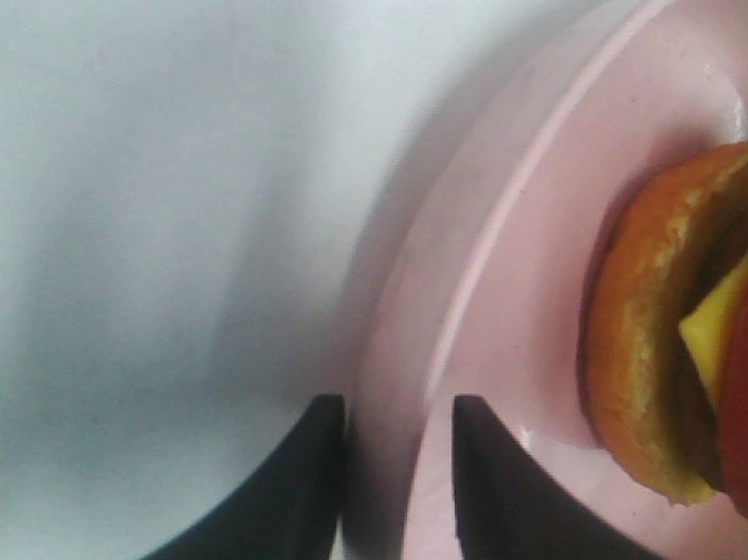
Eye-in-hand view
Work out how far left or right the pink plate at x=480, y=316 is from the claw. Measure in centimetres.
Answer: right: 1.9cm
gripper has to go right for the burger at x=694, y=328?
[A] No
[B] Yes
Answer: [B]
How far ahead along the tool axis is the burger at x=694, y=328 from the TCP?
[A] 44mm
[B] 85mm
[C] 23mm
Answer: [C]
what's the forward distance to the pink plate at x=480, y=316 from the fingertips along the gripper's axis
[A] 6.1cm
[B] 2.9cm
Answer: [B]
